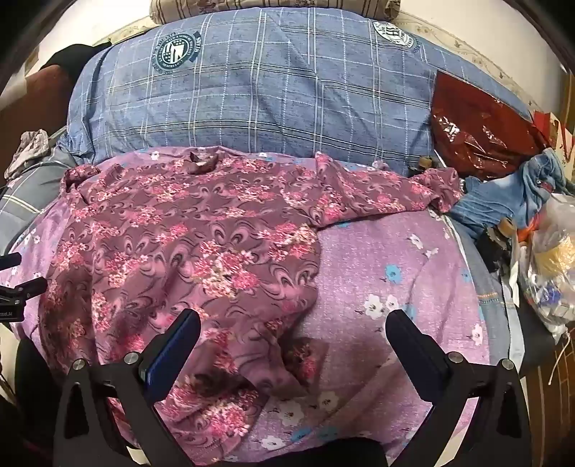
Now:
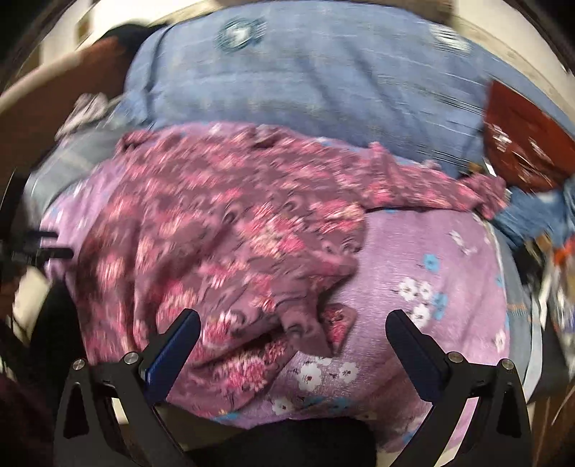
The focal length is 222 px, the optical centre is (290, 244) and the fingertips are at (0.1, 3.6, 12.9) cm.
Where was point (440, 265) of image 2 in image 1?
[402, 274]
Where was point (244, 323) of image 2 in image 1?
[212, 385]
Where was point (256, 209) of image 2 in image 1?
[202, 247]
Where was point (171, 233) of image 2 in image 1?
[121, 285]
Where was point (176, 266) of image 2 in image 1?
[132, 321]
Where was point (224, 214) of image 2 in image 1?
[171, 257]
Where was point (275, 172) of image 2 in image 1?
[218, 199]
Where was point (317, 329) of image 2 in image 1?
[287, 378]
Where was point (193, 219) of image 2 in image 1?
[140, 266]
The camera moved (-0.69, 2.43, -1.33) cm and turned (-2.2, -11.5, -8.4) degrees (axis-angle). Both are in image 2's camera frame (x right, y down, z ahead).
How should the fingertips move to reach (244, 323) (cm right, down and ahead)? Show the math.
In image 1: (212, 385)
Lens distortion: too large to triangulate
Depth by eye ~ 13.5 cm
Right of the camera ~ -3.0 cm
Down from the camera ~ 5.1 cm
Offset = (right, down, depth) - fingertips = (-3.0, 5.1, 13.5) - (0.1, 3.6, 12.9) = (-3.1, 1.5, 0.6) cm
Between the fingers? maybe
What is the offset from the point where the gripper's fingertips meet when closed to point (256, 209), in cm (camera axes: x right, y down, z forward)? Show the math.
In image 1: (202, 247)
Lens distortion: small
Without the rotation = (202, 247) rotated by (2.2, 11.5, 8.4) degrees = (251, 230)
Disparity in y = 230 - 209 = 21 px
Pixels from centre = 230 - 244 = -14 px
Depth = (focal length * move down - pixels from centre * move ahead) / disparity = (222 * 2.43 - (-14) * (-1.33)) / 21 = (539.46 - 18.62) / 21 = 520.84 / 21 = 24.8 cm
Right of the camera = (x - centre x) * depth / focal length = (256 - 290) * 24.8 / 222 = -3.8 cm
Down from the camera = (y - centre y) * depth / focal length = (209 - 244) * 24.8 / 222 = -3.9 cm
Offset = (right, down, depth) - fingertips = (-3.8, -3.9, 24.8) - (0.1, 3.6, 12.9) = (-3.9, -7.5, 11.9) cm
Between the fingers? no
